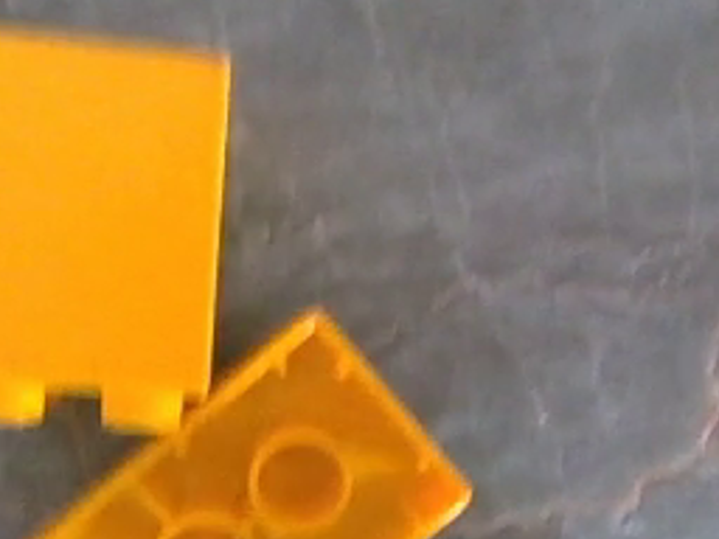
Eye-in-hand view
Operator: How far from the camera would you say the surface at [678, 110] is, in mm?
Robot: 167 millimetres
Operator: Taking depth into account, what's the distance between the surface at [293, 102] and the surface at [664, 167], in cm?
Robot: 5.6 centimetres
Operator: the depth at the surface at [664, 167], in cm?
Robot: 16.7 centimetres
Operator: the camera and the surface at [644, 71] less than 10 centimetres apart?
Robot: no
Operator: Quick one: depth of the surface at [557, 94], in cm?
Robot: 16.5 centimetres
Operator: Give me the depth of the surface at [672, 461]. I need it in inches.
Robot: 6.6 inches
